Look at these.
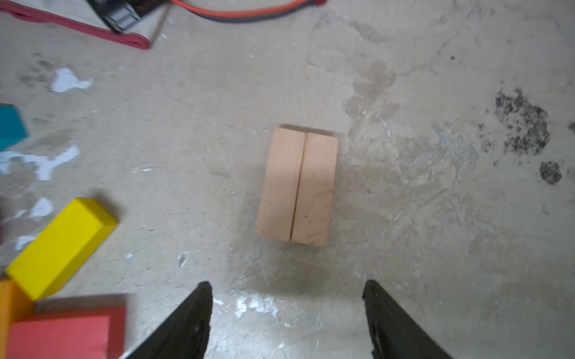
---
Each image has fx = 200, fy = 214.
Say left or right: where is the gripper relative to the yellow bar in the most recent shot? Right.
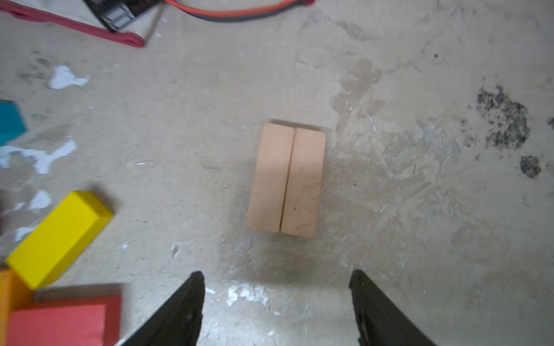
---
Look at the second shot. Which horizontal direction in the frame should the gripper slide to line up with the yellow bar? Left.
